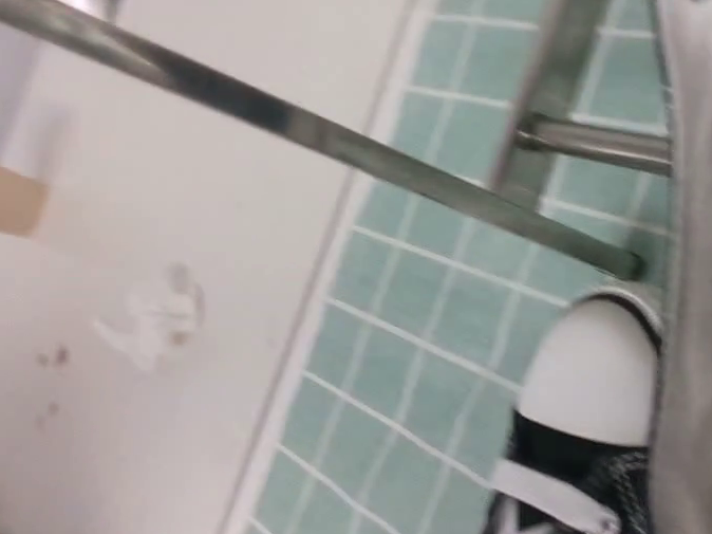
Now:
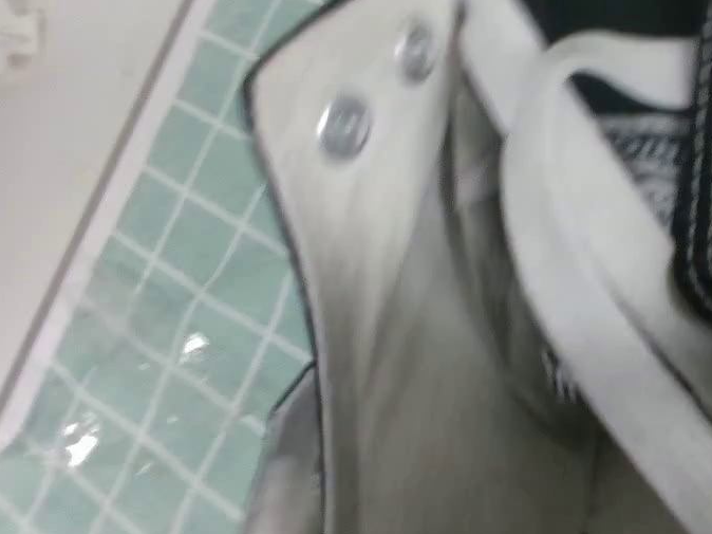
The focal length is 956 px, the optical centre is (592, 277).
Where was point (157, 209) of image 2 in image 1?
[289, 493]
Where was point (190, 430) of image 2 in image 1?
out of view
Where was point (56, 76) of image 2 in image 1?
[209, 353]
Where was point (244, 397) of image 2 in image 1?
out of view
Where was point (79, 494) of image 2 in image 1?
out of view
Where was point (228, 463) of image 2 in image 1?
out of view
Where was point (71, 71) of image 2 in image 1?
[221, 347]
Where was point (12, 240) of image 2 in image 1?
[171, 525]
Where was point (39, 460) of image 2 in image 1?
out of view
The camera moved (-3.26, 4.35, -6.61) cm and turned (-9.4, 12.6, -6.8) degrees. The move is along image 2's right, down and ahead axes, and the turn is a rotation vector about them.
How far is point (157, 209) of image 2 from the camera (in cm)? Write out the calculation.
In image 1: (289, 493)
Lens distortion: small
Without the rotation = (289, 493) rotated by (9.4, -12.6, 6.8) degrees = (29, 293)
Parallax in x = 29 - 157 = -128 px
Pixels from centre = 29 - 592 = -563 px
Depth = (focal length * move right - pixels from centre * move ahead) / parallax = (956 * (-3.26) - (-563) * (-6.61)) / (-128) = (-3116.56 - 3721.43) / (-128) = -6837.99 / (-128) = 53.4 cm
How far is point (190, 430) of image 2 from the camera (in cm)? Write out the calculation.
In image 1: out of view, so can't triangulate
Estimated depth ≈ 49.1 cm
